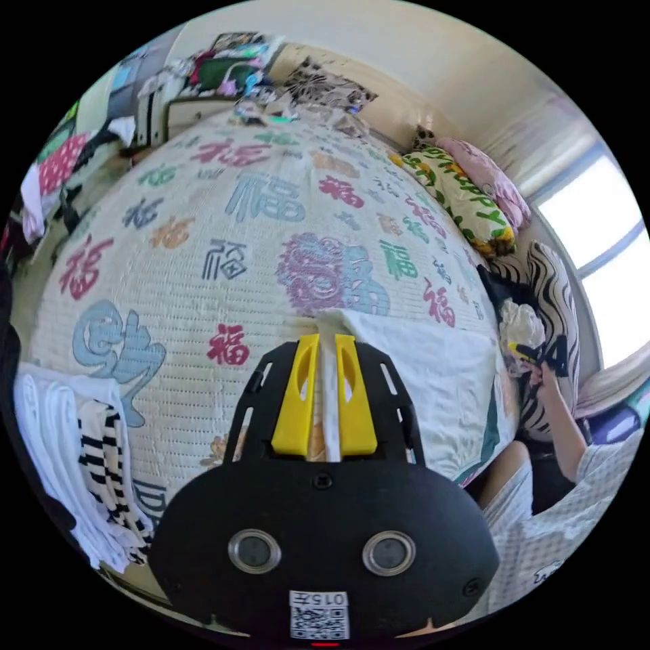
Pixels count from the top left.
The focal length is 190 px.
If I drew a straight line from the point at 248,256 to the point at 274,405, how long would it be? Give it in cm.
22.7
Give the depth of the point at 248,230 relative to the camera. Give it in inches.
9.9
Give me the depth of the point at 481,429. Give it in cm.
32.3
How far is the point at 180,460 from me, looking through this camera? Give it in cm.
13.4
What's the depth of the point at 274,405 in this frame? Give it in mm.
75
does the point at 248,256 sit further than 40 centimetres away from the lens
no
